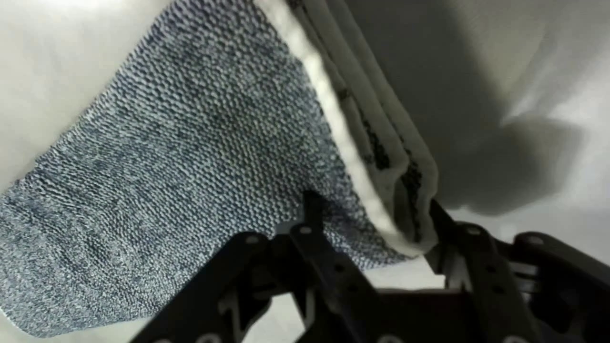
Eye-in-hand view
Q1. How far from the camera would you say the surface at [136, 95] is (centimeters)? A rough figure will do.
A1. 17 cm.

Q2. From where this photo was taken, how far away is the towel at [166, 166] (centimeters)? A rough figure will do.
A2. 19 cm.

Q3. Could you work out the distance between the towel at [166, 166] and the surface at [178, 99] (centimeters)? A rough figure will do.
A3. 5 cm.

Q4. How much is the distance from the surface at [310, 314] to the surface at [258, 48] (centimeters)? A rough figure will do.
A4. 10 cm.

Q5. What is the distance between the camera and the surface at [256, 241] (centimeters)? A rough figure will do.
A5. 12 cm.

Q6. Distance of the surface at [258, 48] from the lens (centimeters)? A rough figure will do.
A6. 14 cm.

Q7. Depth estimate for the surface at [495, 162], please. Answer in centimeters. A rough figure will do.
A7. 16 cm.

Q8. How far back from the lens is the surface at [498, 25] (centimeters)? A rough figure will do.
A8. 13 cm.

